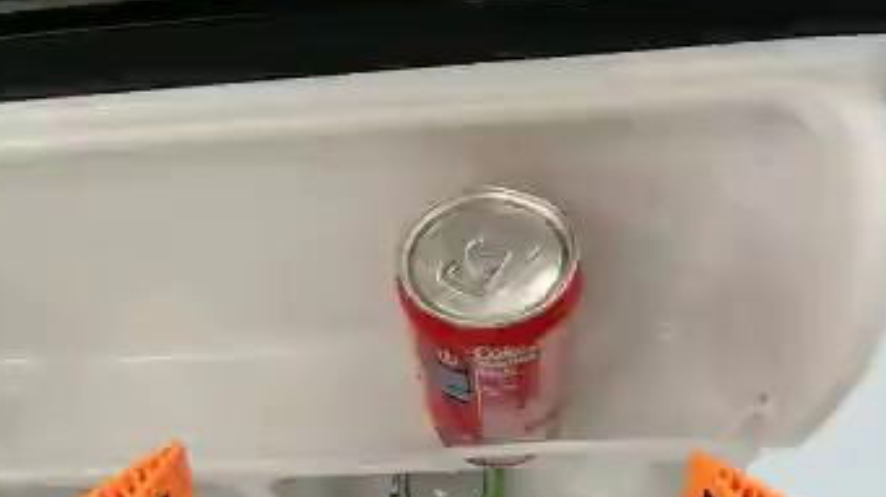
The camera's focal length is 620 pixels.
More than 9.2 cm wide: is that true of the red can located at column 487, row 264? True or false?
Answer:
false
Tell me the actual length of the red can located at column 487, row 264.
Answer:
about 8.8 cm
